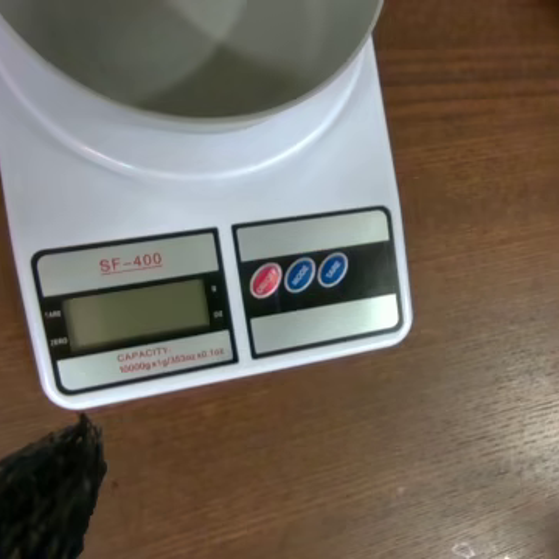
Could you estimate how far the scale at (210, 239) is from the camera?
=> 20.2 cm
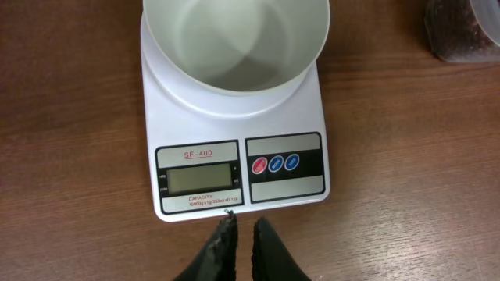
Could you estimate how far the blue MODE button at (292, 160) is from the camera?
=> 22.2 cm
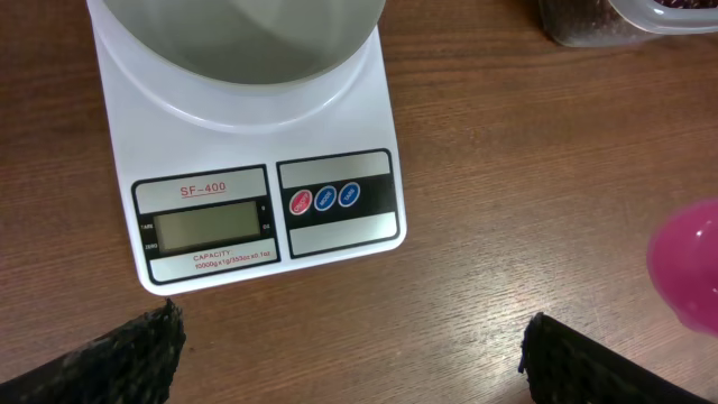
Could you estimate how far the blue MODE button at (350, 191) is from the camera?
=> 21.7 cm
